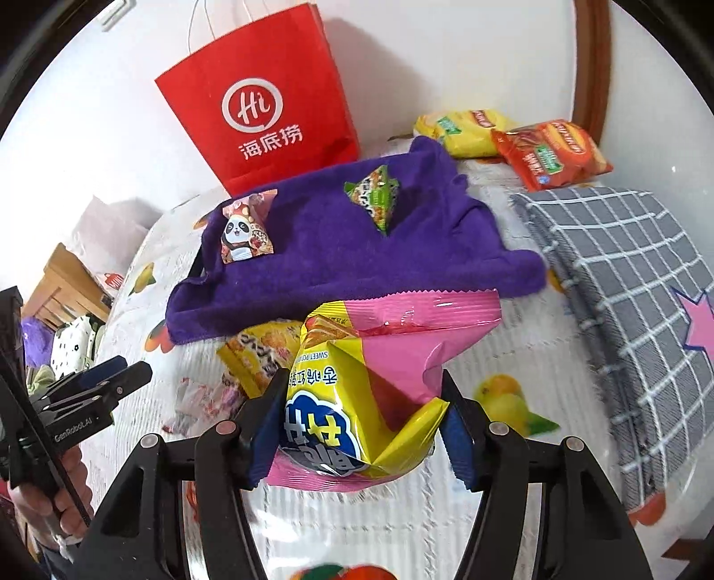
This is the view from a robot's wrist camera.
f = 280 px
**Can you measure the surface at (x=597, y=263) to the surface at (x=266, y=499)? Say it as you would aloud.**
Three hundred forty-five millimetres.

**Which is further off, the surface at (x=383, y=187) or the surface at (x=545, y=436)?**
The surface at (x=383, y=187).

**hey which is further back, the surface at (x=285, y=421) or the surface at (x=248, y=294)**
The surface at (x=248, y=294).

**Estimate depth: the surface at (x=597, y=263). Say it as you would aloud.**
One hundred seventy-nine millimetres.

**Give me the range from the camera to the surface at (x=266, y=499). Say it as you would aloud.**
One hundred sixty-six millimetres.

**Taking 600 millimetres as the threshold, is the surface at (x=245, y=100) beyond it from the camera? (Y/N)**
N.

